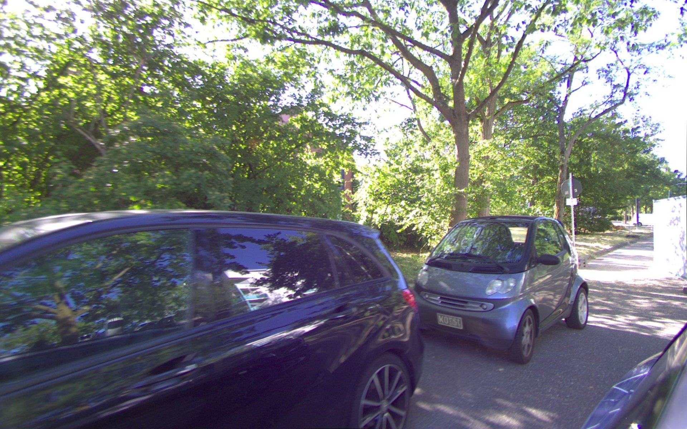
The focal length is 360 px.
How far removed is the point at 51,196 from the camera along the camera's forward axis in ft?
12.1

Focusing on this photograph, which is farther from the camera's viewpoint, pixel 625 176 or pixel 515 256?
pixel 625 176

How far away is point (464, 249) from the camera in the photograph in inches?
183

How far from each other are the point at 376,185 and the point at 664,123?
3417 cm

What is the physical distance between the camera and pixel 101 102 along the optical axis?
4710 millimetres

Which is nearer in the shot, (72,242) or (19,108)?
(72,242)

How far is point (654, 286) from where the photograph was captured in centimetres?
773

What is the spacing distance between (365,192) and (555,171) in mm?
20914

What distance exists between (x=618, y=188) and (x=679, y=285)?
20.4m

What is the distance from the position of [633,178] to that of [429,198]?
26529 millimetres

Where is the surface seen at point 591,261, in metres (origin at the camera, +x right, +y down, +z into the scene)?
(8.60, 1.68, 12.10)

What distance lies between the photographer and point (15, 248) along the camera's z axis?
120 cm

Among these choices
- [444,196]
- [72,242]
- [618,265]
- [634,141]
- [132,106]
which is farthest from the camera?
[634,141]

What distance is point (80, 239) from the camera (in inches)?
51.8

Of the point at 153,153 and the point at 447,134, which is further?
the point at 447,134

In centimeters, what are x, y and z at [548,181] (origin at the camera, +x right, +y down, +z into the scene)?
(1572, -209, 2662)

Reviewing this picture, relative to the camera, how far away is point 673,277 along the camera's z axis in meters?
8.85

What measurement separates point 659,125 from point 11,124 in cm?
4139

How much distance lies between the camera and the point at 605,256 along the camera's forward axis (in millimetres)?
13810

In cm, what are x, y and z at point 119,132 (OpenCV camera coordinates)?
(-277, -95, 450)

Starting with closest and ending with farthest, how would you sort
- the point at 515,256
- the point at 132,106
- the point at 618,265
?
the point at 515,256 → the point at 132,106 → the point at 618,265

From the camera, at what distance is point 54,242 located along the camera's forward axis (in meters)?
1.28

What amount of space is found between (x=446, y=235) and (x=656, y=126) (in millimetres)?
35856
